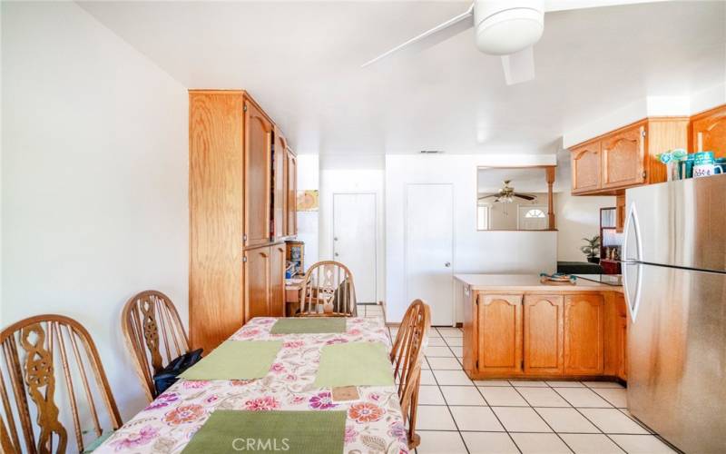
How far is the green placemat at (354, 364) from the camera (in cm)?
123.7
